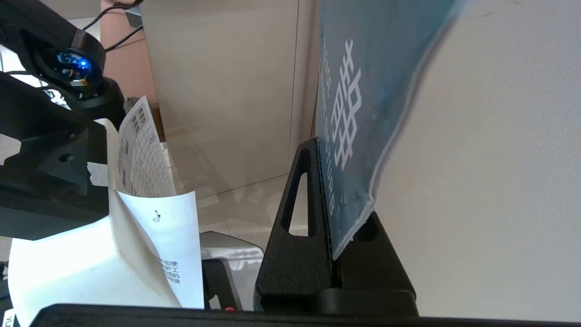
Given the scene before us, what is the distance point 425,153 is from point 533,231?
0.17 meters

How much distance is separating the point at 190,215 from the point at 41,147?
0.11 meters

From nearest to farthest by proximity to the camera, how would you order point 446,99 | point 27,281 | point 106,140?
point 27,281 → point 106,140 → point 446,99

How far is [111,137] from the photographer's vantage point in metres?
0.24

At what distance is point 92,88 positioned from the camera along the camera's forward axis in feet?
1.52

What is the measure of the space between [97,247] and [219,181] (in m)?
0.91

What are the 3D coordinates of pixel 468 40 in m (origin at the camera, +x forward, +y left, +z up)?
(0.342, -0.210, 0.146)

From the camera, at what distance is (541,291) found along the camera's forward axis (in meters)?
0.37

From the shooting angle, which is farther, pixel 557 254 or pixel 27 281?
pixel 557 254

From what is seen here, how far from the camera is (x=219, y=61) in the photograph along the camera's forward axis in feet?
2.50

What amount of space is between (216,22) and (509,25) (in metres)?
0.59

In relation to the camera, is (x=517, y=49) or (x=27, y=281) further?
(x=517, y=49)

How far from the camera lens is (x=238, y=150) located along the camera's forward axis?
1015 mm

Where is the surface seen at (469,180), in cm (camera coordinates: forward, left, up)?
(40.9, -25.1, -2.3)

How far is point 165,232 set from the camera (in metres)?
0.23

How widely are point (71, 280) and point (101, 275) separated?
16 millimetres

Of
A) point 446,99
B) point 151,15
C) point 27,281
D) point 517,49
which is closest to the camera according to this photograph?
point 27,281

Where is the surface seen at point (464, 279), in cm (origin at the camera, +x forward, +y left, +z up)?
(48.6, -29.1, -19.4)

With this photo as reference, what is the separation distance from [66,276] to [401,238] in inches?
22.83

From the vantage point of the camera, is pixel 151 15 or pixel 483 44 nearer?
pixel 483 44

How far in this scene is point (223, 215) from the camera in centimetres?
109.6

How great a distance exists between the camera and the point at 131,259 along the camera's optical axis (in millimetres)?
208

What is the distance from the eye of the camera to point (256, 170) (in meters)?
1.13
